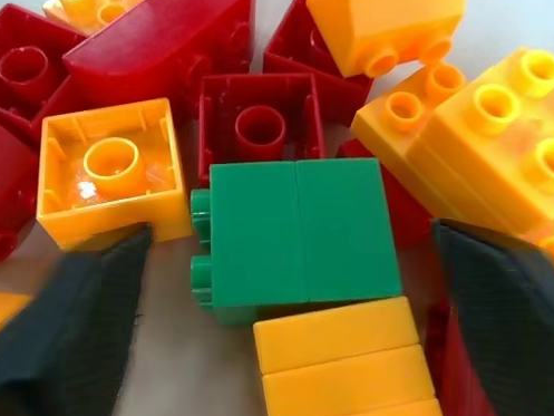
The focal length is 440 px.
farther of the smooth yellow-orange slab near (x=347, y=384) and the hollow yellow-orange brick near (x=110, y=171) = The hollow yellow-orange brick
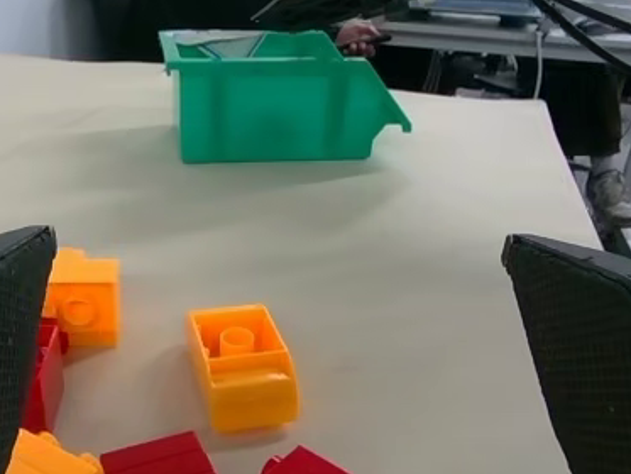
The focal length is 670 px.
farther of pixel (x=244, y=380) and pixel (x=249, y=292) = Pixel (x=249, y=292)
